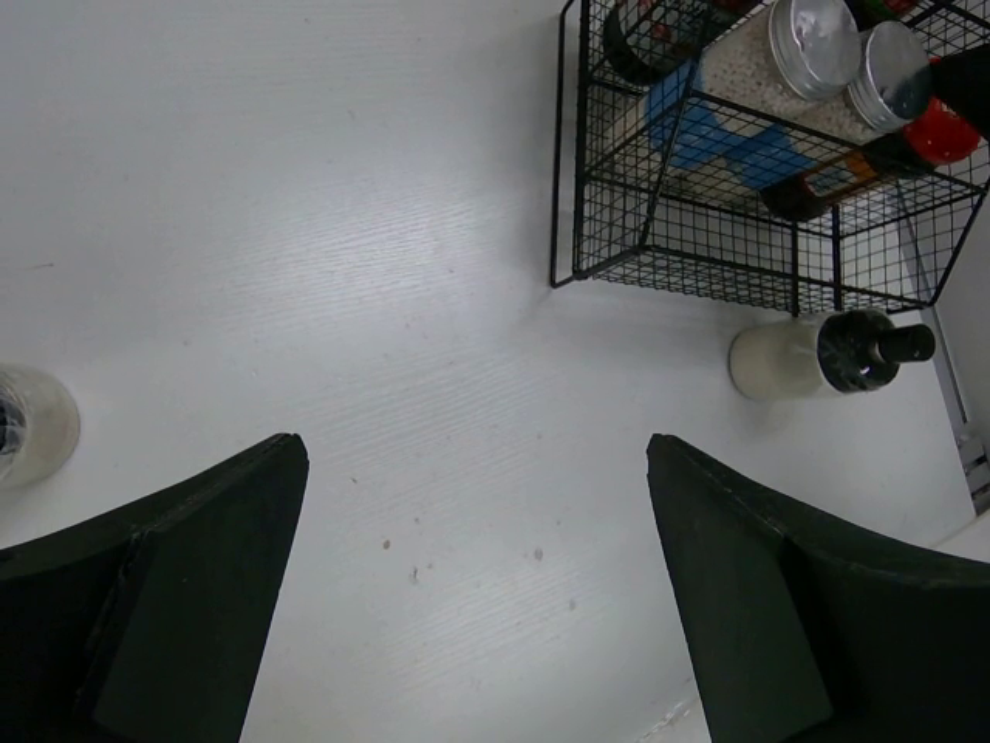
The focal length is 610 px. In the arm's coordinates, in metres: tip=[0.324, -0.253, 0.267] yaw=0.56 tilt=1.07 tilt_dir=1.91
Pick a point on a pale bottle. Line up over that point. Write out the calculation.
Pale bottle: at (23, 426)
Going straight down, the gripper lands at: (343, 456)
Gap right in the picture ≈ -0.143 m
Gap up in the picture ≈ 0.012 m
Picture right, in the arm's axes = (cos(yaw), sin(yaw)) = (cos(0.56), sin(0.56)) = (0.847, 0.531)
Picture up, in the arm's axes = (-sin(yaw), cos(yaw)) = (-0.531, 0.847)
Move = gap right × picture right + gap up × picture up = -0.143 × (0.847, 0.531) + 0.012 × (-0.531, 0.847) = (-0.127, -0.066) m
Target = tip + move = (0.324, -0.253) + (-0.127, -0.066) = (0.197, -0.319) m
Length of the move = √((-0.127)² + (-0.066)²) = 0.143 m
Lined up before moving (within 0.02 m)? 0.143 ≥ 0.02, so no
